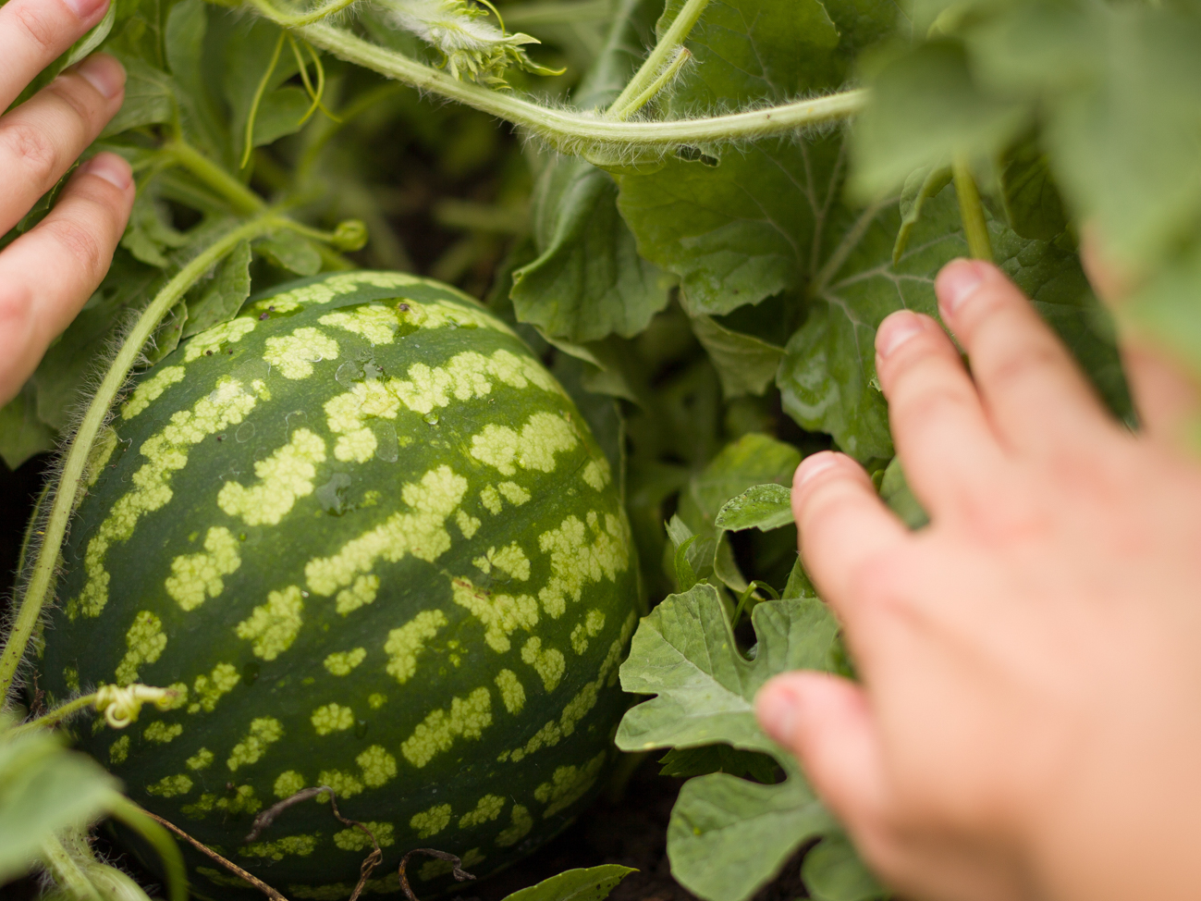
1. Depth estimate for the green leaf seen at (x=715, y=668), please. Round it.
~35 cm
2. How far is the watermelon seen at (x=349, y=588) from where the picture was taken? Round it.
~37 cm
3. The leaf stalk seen at (x=84, y=450) and the green leaf seen at (x=715, y=668): distance? Round it.
~19 cm
